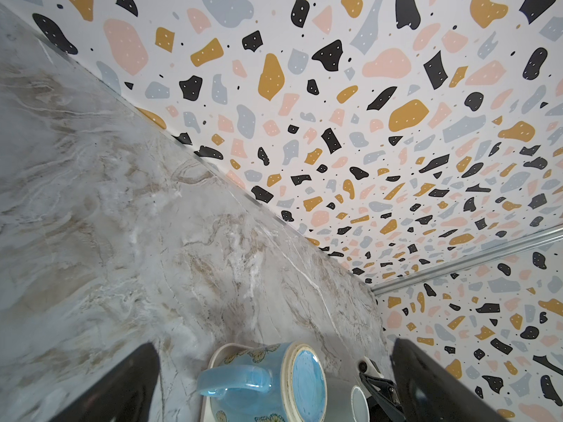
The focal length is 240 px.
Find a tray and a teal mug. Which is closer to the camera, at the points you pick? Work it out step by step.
Tray: pixel (230, 347), depth ≈ 32.4 cm
Teal mug: pixel (265, 384), depth ≈ 23.7 cm
Depths: 23.7 < 32.4
Answer: teal mug
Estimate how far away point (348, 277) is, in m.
0.775
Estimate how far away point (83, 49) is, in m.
0.338
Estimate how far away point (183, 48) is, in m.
0.340
